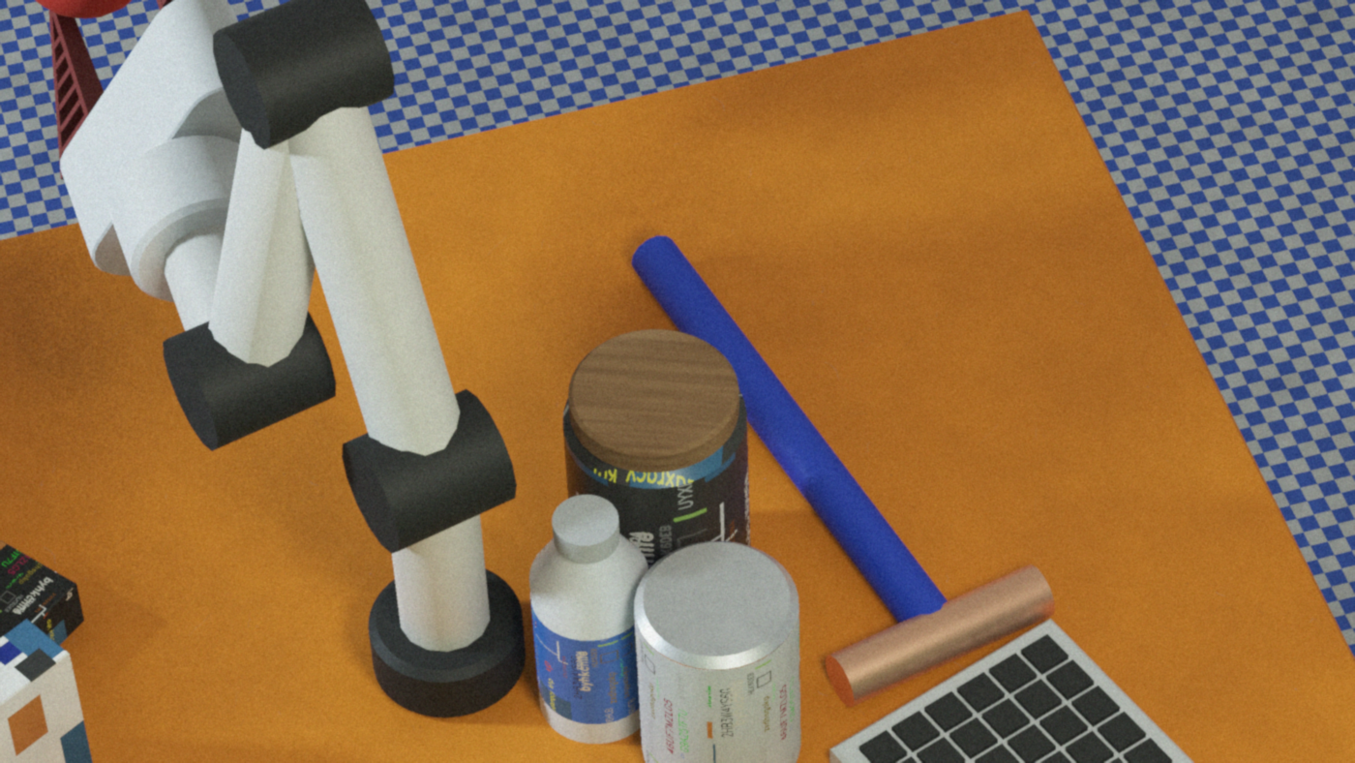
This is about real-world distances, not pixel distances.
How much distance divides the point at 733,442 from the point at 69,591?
1.087 feet

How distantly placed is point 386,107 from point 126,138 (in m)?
1.35

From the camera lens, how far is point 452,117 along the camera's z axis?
11.139 ft

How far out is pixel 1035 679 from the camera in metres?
2.05

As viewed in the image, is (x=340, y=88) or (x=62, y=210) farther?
(x=62, y=210)

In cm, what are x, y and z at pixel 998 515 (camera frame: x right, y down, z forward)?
(15.6, 6.5, 213.3)

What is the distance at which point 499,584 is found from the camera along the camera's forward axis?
6.784ft

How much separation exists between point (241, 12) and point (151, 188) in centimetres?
148.9

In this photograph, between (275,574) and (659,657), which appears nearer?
(659,657)

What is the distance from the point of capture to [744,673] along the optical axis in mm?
1946

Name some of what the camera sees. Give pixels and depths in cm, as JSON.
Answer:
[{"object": "jar", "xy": [660, 440], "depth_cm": 198.4}, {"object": "hammer", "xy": [847, 510], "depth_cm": 210.5}]

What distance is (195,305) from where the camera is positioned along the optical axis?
78.36 inches

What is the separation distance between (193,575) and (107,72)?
137.7 cm

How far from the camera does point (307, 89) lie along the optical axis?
1868mm

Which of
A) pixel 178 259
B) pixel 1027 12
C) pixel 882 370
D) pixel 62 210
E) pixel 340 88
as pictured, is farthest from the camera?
pixel 62 210

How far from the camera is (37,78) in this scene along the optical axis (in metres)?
3.44

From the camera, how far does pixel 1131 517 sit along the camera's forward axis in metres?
2.13

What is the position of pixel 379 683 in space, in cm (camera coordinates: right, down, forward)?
(-14.0, 14.2, 206.6)
